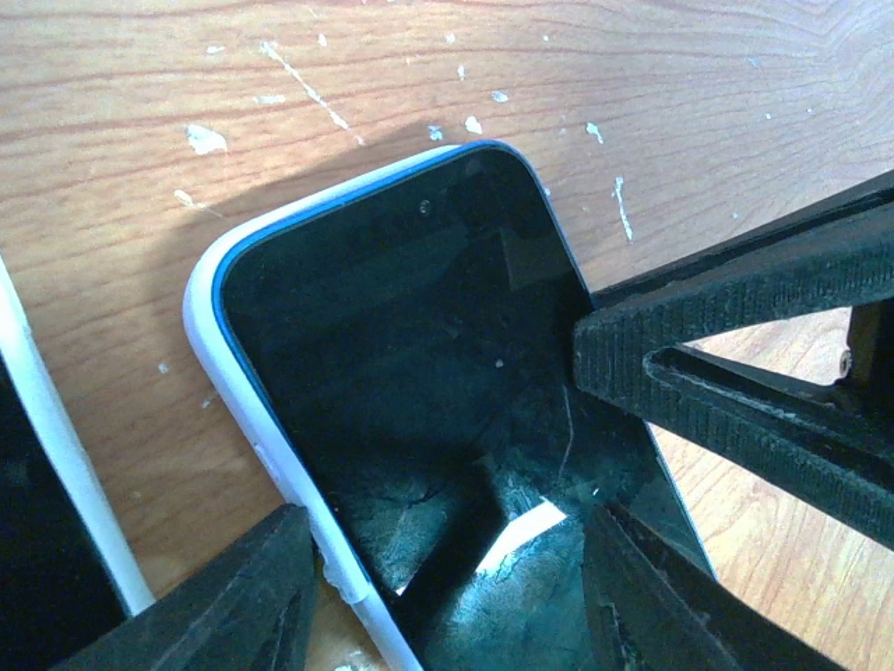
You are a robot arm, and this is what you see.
Measured sideways from the fingers, the position of the white phone case @ (x=342, y=569) is 1.8 centimetres left.
The camera is separated from the white phone case @ (x=342, y=569) by 9.2 centimetres.
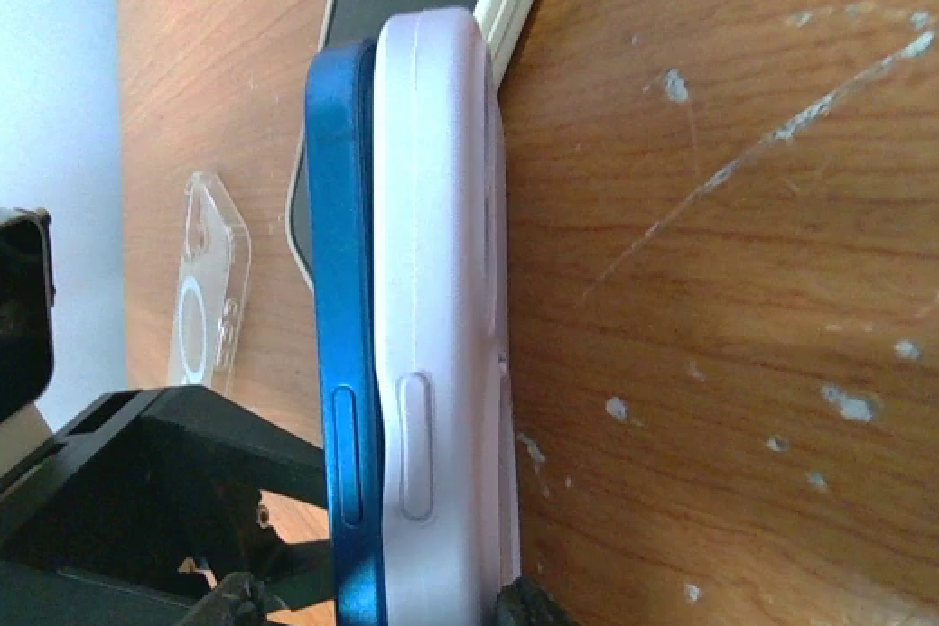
Measured sideways from the fingers, the position of the white case @ (x=439, y=175) is 0.6 centimetres right.
The camera is separated from the blue-edged phone @ (x=340, y=85) by 8.5 centimetres.
